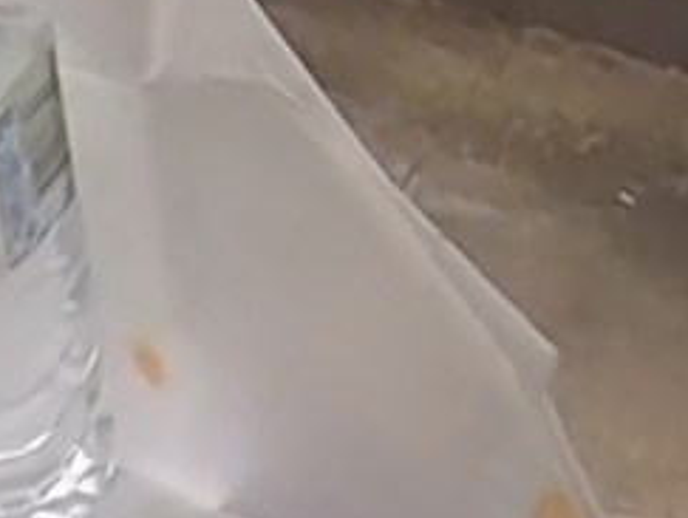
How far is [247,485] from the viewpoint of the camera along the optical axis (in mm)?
462

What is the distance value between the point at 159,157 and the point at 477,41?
148.9cm

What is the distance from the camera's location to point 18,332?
0.469 meters

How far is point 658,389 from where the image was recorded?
1333 millimetres

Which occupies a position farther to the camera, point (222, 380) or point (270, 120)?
point (222, 380)

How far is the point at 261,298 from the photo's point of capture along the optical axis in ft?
1.412

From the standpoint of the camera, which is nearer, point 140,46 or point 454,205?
point 140,46

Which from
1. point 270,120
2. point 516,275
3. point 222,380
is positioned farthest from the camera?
point 516,275

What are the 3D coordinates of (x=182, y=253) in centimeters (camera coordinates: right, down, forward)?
(-4.2, -0.2, 43.3)

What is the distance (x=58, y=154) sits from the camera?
0.414 meters

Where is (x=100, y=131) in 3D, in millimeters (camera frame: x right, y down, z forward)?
(-63, -33, 423)

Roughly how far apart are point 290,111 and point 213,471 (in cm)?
11.4

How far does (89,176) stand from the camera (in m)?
0.432

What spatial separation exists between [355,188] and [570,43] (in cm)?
145.0

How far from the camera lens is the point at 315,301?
0.424 m

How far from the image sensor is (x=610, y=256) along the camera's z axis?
59.86 inches

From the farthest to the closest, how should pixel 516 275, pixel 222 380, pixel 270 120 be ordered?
pixel 516 275 → pixel 222 380 → pixel 270 120

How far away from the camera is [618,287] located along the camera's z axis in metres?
1.484

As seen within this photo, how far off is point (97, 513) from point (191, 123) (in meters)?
0.127

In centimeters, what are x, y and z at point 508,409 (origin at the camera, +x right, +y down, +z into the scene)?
(4.1, 3.7, 41.3)

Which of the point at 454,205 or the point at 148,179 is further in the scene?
the point at 454,205

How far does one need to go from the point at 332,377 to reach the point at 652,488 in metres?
0.868

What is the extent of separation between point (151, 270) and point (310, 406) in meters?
0.055
